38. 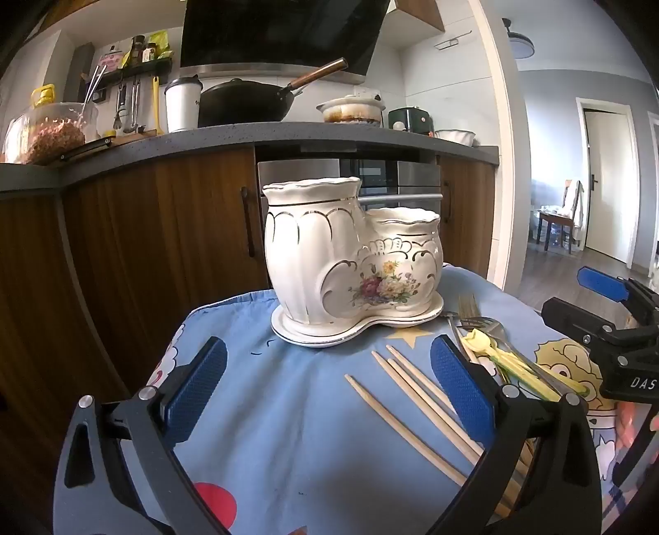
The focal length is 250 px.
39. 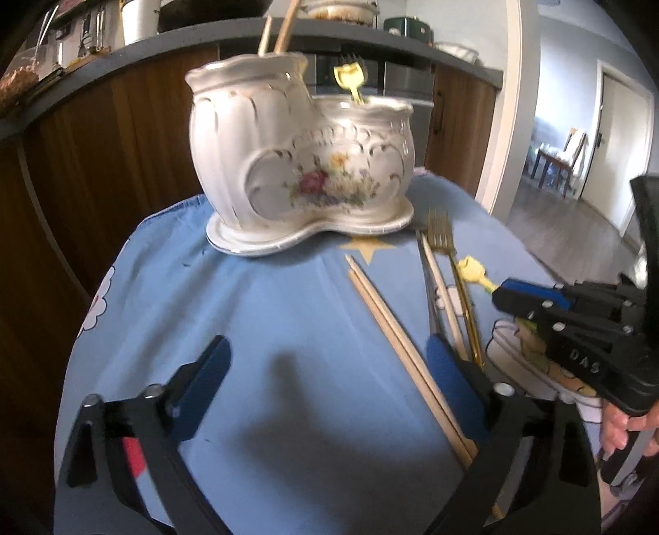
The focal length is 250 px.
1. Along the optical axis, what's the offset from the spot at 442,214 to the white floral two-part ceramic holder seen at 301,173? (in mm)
-100
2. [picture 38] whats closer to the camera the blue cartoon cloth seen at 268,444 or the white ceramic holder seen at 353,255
blue cartoon cloth
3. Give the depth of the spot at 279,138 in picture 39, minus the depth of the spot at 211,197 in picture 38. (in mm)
-339
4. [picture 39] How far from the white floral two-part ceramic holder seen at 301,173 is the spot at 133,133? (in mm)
432
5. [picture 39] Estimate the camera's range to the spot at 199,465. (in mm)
85
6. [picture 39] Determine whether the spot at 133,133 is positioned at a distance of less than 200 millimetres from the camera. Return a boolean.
false
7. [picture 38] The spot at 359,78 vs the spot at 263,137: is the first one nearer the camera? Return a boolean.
false
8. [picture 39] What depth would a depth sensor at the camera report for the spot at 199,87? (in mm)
111
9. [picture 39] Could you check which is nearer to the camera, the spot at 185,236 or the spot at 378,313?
spot at 378,313
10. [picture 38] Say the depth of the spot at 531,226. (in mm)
2408
